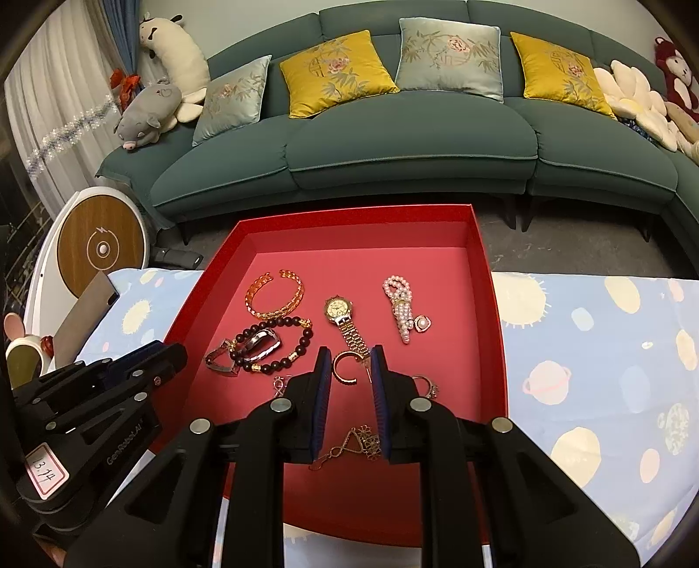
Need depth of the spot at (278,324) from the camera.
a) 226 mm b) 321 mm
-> a
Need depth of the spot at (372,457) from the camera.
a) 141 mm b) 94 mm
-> a
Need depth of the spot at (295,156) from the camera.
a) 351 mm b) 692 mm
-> b
